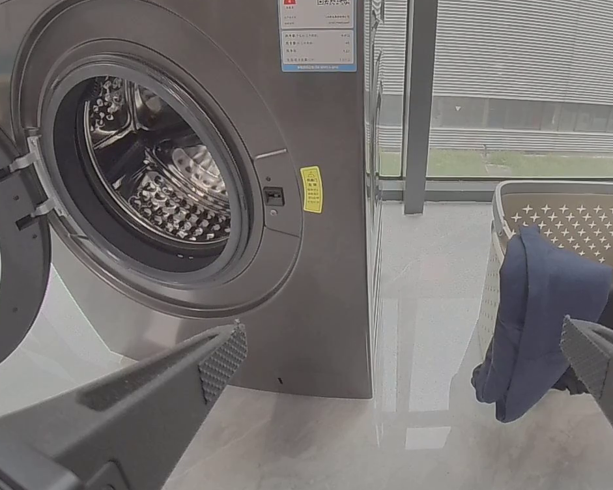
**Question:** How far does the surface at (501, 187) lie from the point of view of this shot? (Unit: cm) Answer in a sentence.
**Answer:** In this image, the depth of the surface at (501, 187) is roughly 52.3 centimetres.

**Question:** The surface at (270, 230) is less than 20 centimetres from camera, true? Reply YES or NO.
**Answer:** NO

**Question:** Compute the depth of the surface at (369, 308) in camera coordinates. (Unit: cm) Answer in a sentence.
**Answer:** From the viewpoint of this photo, the surface at (369, 308) is 45.2 centimetres away.

